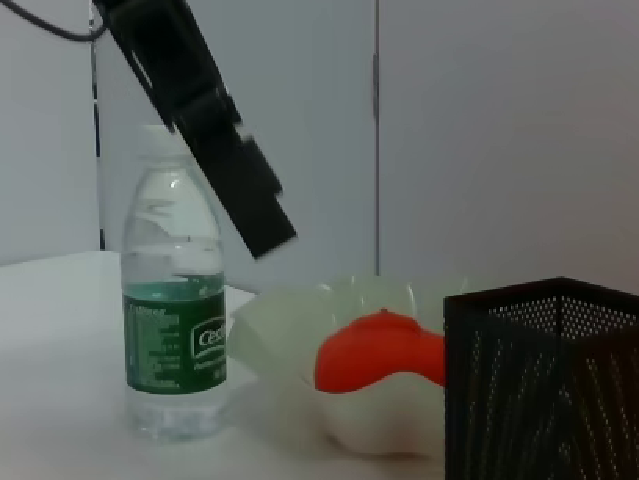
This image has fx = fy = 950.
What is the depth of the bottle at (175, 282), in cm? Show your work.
True size ≈ 5.8 cm
Edges: (122, 285), (223, 280)
Apparent size = √((223 - 122)² + (285 - 280)²) = 101 px
Depth = focal length × true size / apparent size = 950 × 5.8 / 101 = 54.6 cm
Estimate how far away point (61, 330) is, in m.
0.759
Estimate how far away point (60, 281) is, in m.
0.916
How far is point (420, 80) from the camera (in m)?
0.679
